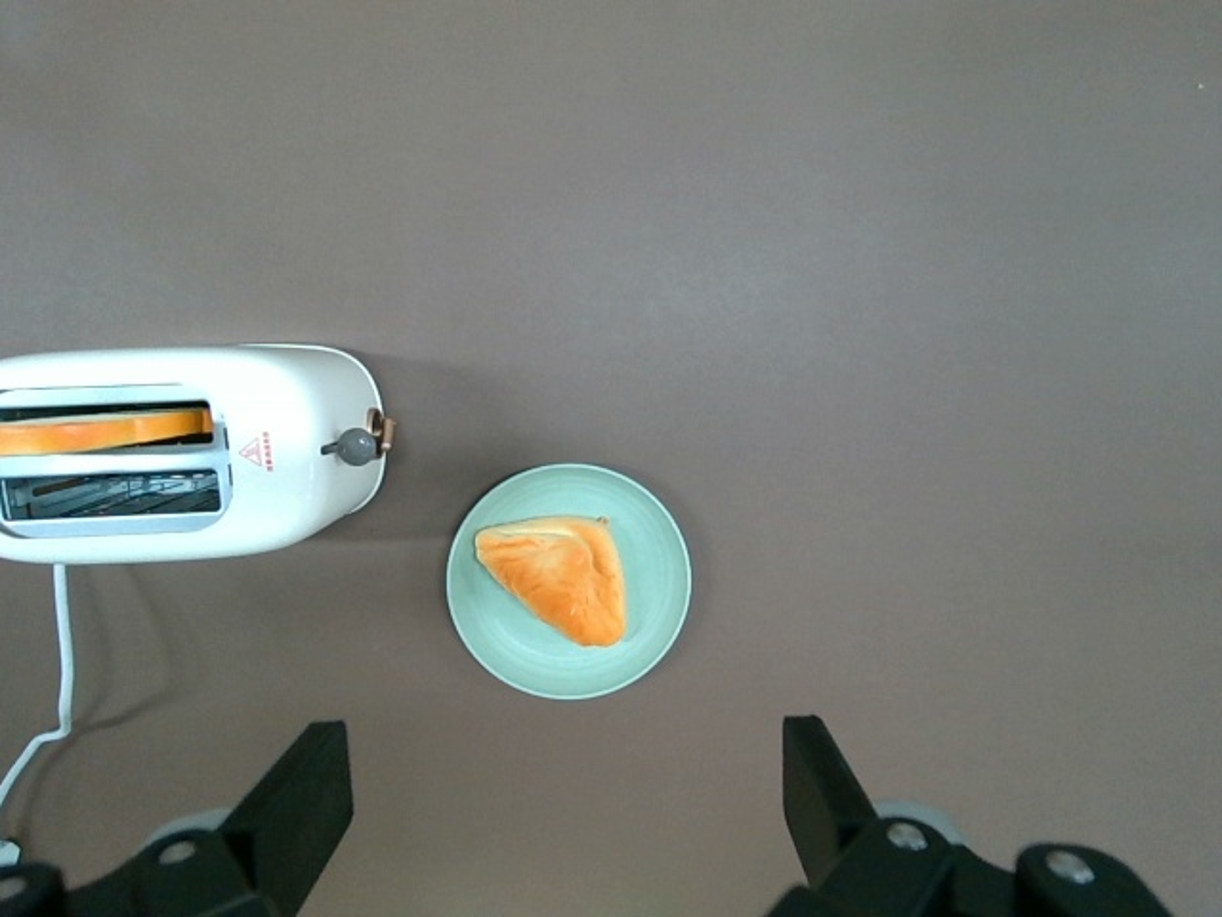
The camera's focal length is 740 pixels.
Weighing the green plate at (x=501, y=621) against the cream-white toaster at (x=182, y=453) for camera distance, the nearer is the cream-white toaster.
